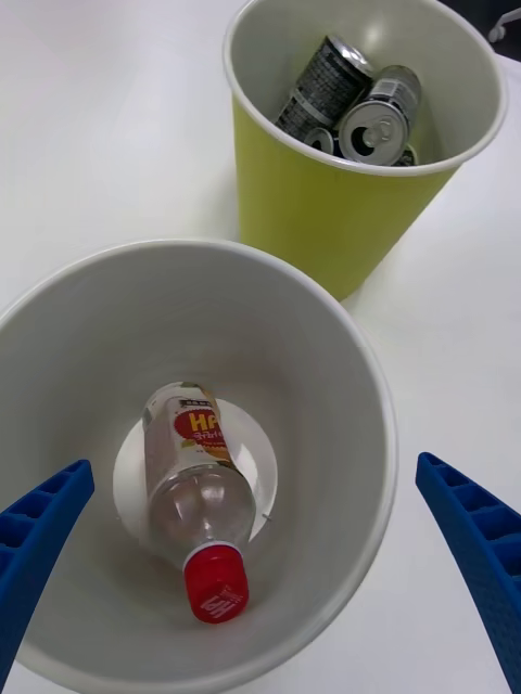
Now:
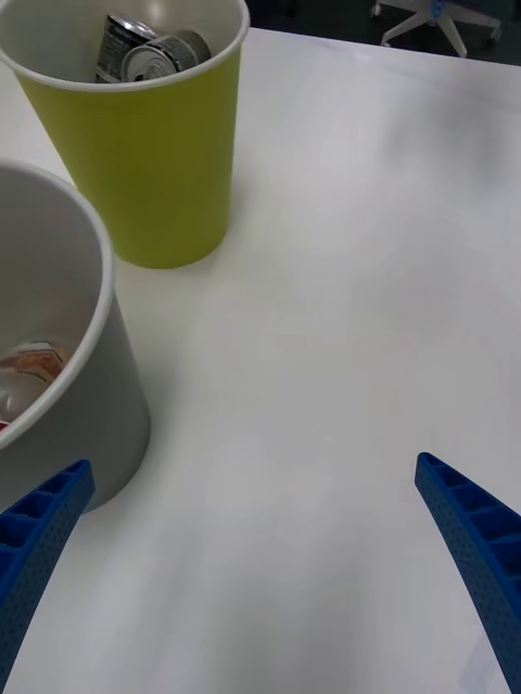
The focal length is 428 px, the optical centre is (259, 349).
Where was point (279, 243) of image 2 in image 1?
[420, 297]
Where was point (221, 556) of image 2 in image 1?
[337, 629]
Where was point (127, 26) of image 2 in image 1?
[344, 54]
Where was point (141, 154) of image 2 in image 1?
[350, 222]
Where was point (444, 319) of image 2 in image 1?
out of view
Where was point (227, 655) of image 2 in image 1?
out of view
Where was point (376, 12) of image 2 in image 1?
out of view
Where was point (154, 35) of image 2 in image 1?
[369, 67]
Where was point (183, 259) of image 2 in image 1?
hidden
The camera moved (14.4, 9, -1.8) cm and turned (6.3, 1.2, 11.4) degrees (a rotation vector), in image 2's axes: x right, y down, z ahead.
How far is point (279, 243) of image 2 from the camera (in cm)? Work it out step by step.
In image 1: (420, 297)
Lens distortion: small
Without the rotation = (420, 297) rotated by (-6.3, -1.2, -11.4) degrees = (400, 315)
Disparity in x = 400 - 279 = 121 px
Pixels from centre = 400 - 259 = 141 px
Depth = (focal length * move right - pixels from centre * move ahead) / disparity = (428 * 14.4 - 141 * (-1.8)) / 121 = (6163.2 - (-253.8)) / 121 = 6417 / 121 = 53.0 cm
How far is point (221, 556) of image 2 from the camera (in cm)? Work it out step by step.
In image 1: (337, 629)
Lens distortion: small
Without the rotation = (337, 629) rotated by (-6.3, -1.2, -11.4) degrees = (396, 677)
Disparity in x = 396 - 221 = 175 px
Pixels from centre = 396 - 259 = 137 px
Depth = (focal length * move right - pixels from centre * move ahead) / disparity = (428 * 14.4 - 137 * (-1.8)) / 175 = (6163.2 - (-246.6)) / 175 = 6409.8 / 175 = 36.6 cm
